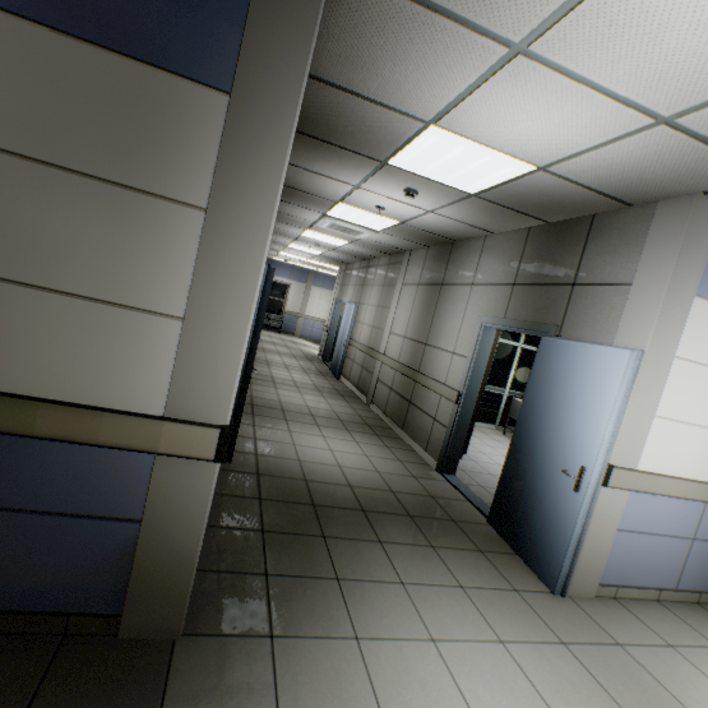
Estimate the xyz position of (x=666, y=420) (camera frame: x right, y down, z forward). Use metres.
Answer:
(2.55, 0.54, 3.42)

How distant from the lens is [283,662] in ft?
6.86

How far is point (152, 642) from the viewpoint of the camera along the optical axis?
6.58 feet

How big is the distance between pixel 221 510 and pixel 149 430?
1.74m

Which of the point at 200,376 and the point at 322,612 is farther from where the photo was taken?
the point at 322,612

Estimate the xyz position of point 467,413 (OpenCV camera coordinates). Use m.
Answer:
(1.49, 0.79, 5.47)

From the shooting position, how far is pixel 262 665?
204cm

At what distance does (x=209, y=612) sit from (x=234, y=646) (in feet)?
0.85

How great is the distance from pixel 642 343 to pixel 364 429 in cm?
430

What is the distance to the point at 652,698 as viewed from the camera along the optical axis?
2.54m

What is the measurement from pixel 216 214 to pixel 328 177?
340cm

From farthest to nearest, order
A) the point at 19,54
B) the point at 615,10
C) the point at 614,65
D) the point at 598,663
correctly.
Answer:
the point at 598,663 → the point at 614,65 → the point at 615,10 → the point at 19,54

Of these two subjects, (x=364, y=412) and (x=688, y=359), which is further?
(x=364, y=412)

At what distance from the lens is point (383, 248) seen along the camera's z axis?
8659 mm

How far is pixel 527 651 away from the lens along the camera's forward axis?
2651 millimetres

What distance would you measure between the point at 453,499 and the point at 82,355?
165 inches

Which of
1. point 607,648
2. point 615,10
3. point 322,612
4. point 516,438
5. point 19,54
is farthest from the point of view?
point 516,438

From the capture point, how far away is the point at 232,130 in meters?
1.75

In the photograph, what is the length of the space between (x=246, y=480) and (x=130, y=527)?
80.1 inches

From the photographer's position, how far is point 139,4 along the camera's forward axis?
1613 millimetres

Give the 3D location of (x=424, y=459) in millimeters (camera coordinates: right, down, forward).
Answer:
(1008, 1540, 5980)

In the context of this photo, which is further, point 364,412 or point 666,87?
point 364,412

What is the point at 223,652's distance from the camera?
80.9 inches
